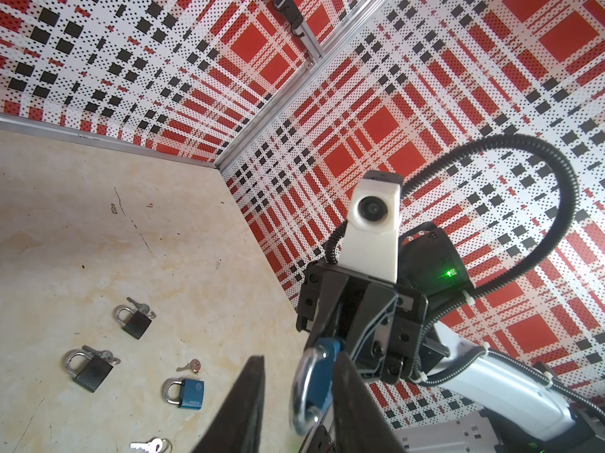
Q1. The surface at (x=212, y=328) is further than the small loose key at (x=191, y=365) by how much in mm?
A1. Approximately 71 mm

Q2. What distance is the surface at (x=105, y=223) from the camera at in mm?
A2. Approximately 447 mm

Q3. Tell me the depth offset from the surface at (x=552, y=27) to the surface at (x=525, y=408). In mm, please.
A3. Approximately -240 mm

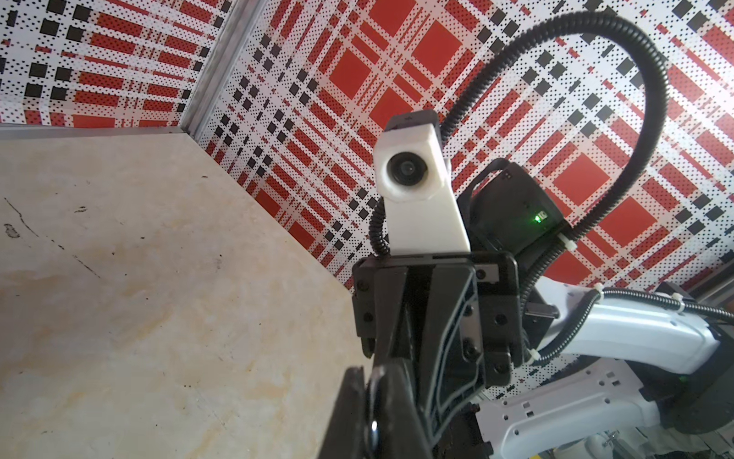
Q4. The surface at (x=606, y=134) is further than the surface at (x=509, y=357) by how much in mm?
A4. Approximately 369 mm

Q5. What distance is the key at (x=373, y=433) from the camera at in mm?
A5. Approximately 75 mm

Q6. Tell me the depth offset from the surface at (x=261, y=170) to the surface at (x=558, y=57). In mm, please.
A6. Approximately -226 mm

